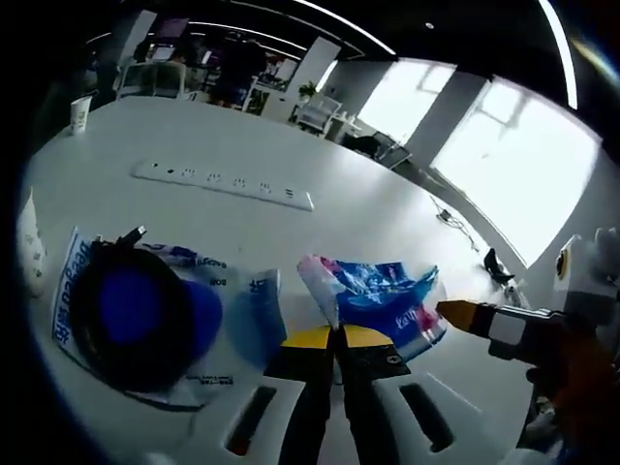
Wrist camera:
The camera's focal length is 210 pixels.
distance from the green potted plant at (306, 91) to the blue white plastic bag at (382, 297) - 348 cm
